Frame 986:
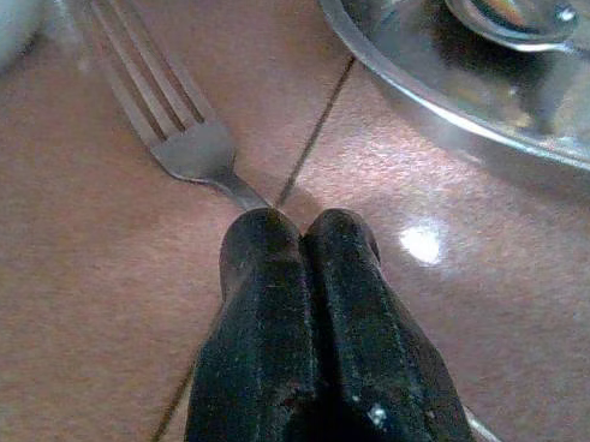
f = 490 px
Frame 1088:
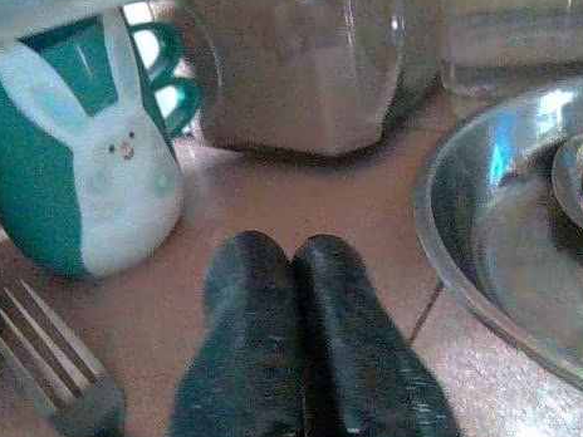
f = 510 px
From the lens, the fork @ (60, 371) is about 16.8 cm away.
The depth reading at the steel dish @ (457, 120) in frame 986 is 9.9 cm.
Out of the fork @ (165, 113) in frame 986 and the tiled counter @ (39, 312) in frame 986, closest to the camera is the tiled counter.
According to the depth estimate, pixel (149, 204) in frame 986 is 12.1 cm from the camera.
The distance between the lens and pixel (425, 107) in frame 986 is 10.4 cm.
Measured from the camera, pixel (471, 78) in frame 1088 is 23.6 cm away.
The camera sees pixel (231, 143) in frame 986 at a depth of 13.3 cm.
